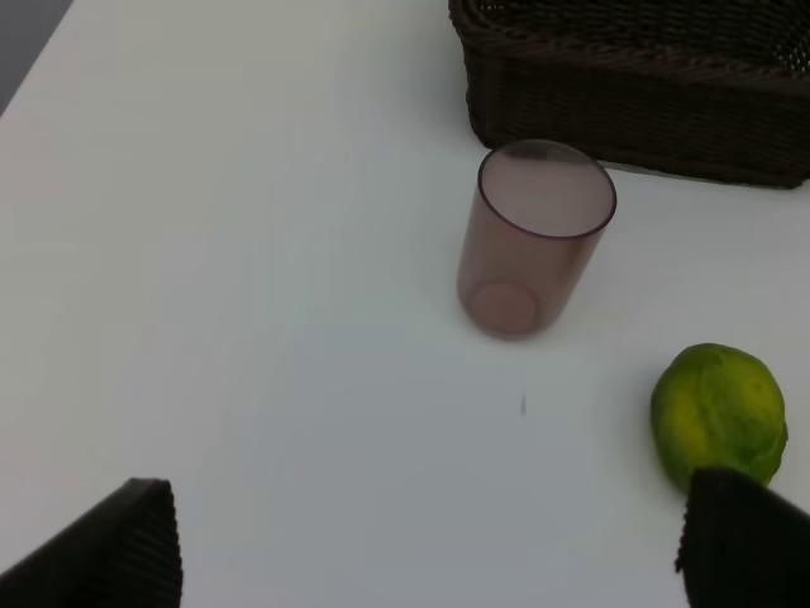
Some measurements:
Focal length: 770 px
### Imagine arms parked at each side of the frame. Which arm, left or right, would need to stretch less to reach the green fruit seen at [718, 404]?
Right.

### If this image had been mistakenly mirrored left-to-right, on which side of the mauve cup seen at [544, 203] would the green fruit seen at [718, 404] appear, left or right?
Left.

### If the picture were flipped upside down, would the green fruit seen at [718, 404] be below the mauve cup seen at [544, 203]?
No.

